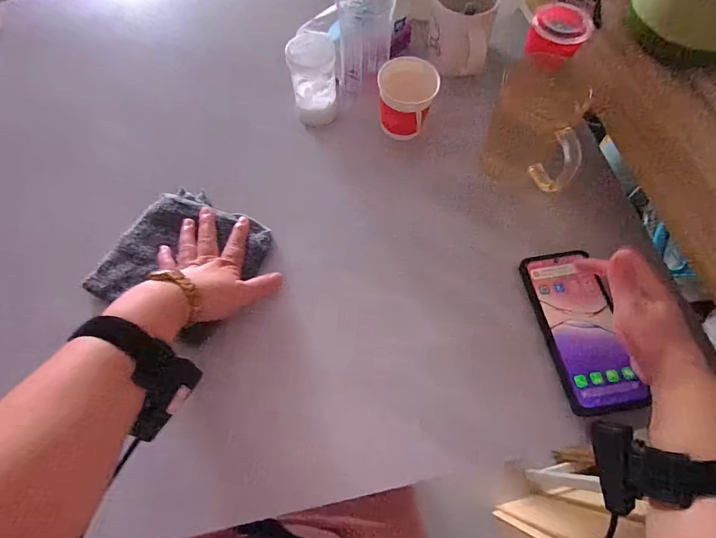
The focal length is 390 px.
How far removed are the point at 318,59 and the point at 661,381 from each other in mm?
456

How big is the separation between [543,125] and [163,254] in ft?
1.466

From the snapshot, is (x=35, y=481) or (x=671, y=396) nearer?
(x=35, y=481)

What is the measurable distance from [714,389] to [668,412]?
3.7cm

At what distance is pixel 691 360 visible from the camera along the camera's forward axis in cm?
30.8

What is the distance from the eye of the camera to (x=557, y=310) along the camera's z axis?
1.328 feet

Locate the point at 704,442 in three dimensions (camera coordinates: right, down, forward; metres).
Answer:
(0.257, 0.129, 0.293)

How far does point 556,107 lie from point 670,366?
11.48 inches

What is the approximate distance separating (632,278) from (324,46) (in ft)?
1.278

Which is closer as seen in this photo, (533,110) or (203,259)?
(203,259)

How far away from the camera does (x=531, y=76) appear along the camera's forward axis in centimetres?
44.5

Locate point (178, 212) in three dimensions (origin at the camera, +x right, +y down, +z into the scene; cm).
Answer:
(-20.2, -6.3, 44.4)

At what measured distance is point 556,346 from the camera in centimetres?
39.0

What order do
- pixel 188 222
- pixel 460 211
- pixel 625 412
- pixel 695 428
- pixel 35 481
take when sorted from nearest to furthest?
pixel 35 481 < pixel 695 428 < pixel 625 412 < pixel 188 222 < pixel 460 211

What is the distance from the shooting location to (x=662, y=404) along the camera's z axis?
1.045 feet

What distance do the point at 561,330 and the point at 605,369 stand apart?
5.2 centimetres

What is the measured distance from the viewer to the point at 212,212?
17.35 inches

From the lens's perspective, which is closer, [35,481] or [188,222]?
[35,481]

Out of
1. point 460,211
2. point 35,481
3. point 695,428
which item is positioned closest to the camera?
point 35,481

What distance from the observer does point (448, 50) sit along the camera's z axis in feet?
1.691

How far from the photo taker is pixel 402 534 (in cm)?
47.1

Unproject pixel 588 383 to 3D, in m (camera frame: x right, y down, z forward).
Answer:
(0.219, 0.109, 0.375)

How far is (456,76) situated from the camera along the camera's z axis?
0.531 metres
